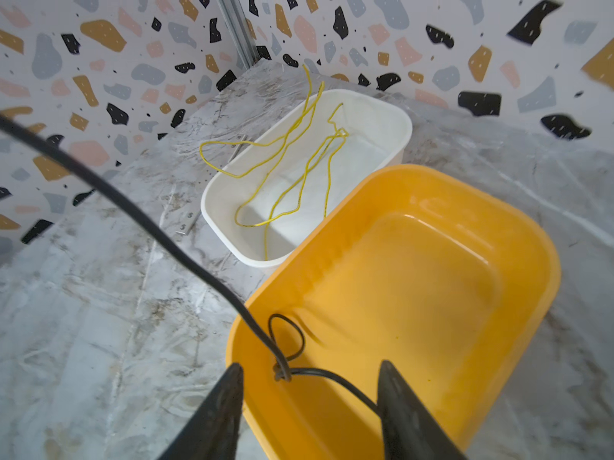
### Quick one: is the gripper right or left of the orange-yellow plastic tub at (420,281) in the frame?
Left

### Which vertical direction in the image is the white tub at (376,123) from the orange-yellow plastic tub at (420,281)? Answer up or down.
Up

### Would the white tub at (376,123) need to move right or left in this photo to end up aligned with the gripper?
Left

